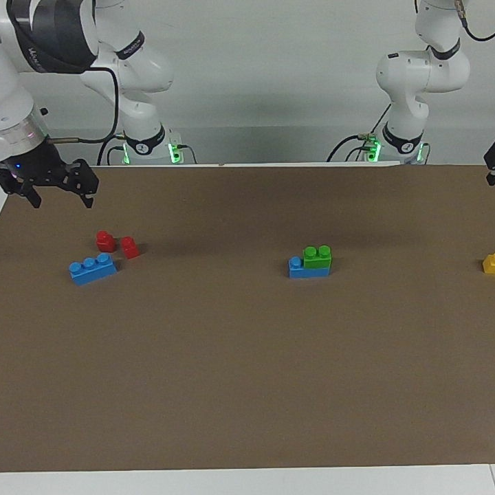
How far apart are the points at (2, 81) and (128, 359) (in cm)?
58.7
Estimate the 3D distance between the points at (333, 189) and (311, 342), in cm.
47.2
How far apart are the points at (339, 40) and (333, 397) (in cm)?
131.6
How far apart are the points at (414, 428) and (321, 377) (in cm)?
20.4
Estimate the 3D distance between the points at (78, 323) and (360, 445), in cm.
65.4
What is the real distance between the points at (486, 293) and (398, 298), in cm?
21.2
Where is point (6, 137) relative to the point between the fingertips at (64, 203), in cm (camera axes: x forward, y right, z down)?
-19.6, 2.3, -6.8
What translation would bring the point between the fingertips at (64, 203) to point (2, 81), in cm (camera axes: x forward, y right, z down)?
-24.3, 4.8, -12.3
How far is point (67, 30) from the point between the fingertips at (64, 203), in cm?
31.7
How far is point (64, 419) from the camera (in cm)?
82.5
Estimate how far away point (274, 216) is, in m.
1.135
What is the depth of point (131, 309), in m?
0.968
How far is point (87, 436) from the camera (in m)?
0.809
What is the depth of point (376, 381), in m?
0.880
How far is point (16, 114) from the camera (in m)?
0.548
